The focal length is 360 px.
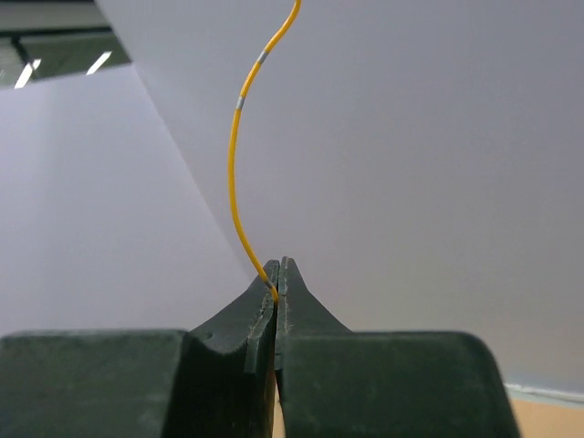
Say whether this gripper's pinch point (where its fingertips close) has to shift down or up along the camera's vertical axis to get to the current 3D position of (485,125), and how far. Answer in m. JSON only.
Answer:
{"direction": "up", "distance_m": 0.160}

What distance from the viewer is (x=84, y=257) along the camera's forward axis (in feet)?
2.38

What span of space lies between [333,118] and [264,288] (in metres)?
0.58

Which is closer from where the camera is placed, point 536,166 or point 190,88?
point 536,166

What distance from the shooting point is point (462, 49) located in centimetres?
48.8

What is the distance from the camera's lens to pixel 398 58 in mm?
540

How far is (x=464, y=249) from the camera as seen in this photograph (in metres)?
0.64

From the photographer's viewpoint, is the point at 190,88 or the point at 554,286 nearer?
the point at 554,286

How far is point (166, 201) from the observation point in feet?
2.87

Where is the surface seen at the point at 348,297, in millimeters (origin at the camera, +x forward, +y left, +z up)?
(854, -129, -180)

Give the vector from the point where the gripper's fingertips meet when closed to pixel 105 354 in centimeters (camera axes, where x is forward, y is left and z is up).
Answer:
(-11.6, 1.2, 0.7)

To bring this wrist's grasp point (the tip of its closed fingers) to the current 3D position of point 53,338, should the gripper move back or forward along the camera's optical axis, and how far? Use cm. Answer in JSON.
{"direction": "back", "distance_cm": 11.5}

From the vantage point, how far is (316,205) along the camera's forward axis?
0.77m

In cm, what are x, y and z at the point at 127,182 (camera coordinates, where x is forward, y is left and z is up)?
(81.0, 37.6, 8.7)

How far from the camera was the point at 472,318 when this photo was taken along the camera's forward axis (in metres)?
0.69

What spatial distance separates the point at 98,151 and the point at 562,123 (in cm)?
83.3

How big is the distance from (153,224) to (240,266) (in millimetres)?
274

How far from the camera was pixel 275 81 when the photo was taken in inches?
26.41

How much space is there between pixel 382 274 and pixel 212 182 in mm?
461

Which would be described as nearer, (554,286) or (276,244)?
(554,286)

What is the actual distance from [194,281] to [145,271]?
0.13 meters

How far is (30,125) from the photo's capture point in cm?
68.2

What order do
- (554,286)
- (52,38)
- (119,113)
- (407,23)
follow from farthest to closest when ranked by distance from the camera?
(52,38) > (119,113) > (554,286) > (407,23)

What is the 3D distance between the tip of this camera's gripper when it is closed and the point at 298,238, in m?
0.70

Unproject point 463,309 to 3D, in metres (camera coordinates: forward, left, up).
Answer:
(0.698, -0.330, -0.172)

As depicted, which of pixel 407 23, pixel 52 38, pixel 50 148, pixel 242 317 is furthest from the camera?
pixel 52 38

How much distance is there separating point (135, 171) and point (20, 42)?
7.768ft
